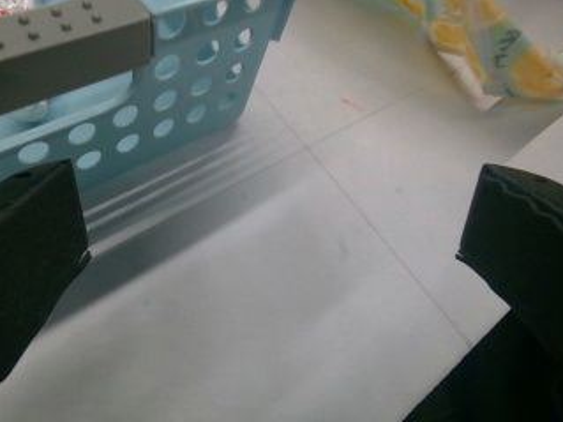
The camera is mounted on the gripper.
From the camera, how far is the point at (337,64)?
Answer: Approximately 21.8 centimetres.
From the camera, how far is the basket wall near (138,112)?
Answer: Approximately 12.4 centimetres.
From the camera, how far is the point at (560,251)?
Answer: Approximately 6.6 centimetres.
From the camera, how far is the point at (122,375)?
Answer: Approximately 12.0 centimetres.
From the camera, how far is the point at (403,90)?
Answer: Approximately 22.2 centimetres.
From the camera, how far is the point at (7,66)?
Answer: Approximately 6.7 centimetres.
